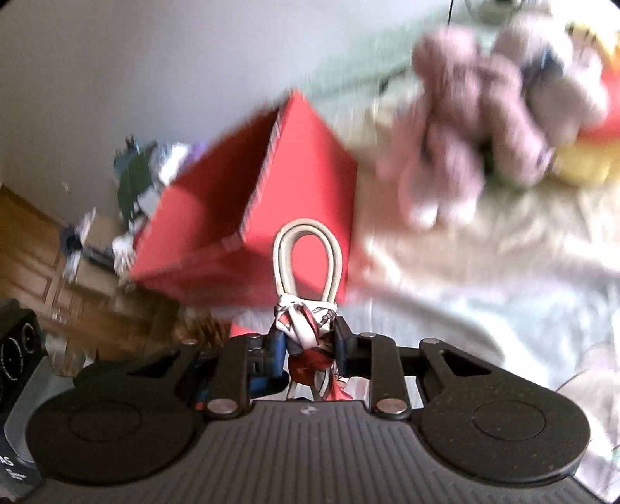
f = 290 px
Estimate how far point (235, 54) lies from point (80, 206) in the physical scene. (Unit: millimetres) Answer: 1645 millimeters
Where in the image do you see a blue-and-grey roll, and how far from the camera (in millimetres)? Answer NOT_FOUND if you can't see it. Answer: NOT_FOUND
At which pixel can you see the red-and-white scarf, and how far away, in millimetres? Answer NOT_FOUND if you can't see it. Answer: (306, 330), 112 millimeters
